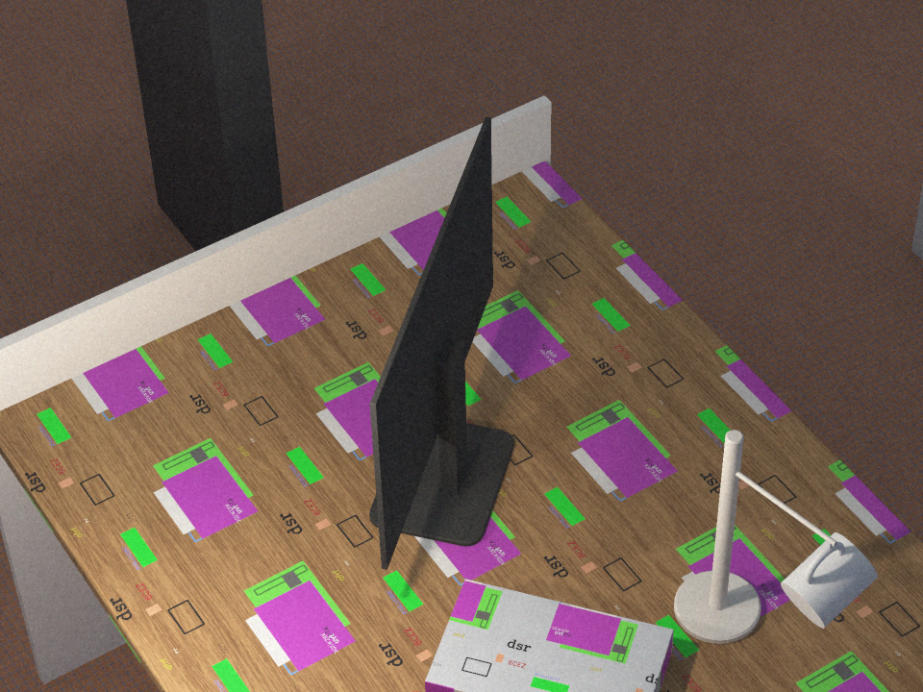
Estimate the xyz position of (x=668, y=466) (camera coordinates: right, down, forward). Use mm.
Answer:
(304, 177, 3495)

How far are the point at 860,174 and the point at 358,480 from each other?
180.8 centimetres

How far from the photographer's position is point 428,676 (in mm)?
3187

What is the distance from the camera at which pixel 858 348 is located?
4.580 metres

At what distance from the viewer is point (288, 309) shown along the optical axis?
12.219 ft

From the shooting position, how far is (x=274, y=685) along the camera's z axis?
3246 millimetres

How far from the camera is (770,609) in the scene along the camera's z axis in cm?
331.7

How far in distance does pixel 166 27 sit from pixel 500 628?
158.2 centimetres

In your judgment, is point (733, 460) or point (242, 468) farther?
point (242, 468)

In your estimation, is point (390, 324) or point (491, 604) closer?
point (491, 604)

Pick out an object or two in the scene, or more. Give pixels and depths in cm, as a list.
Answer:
- mug (829,580): 301.1 cm

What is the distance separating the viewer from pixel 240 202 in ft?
14.654

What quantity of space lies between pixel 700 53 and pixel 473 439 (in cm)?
189.2

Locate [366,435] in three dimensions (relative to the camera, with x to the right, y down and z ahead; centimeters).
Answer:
(-14.1, 13.4, 354.6)

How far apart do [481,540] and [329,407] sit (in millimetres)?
344

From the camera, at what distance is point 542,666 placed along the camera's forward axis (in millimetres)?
3194

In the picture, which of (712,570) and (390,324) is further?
(390,324)

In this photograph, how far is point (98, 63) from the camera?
5190 mm
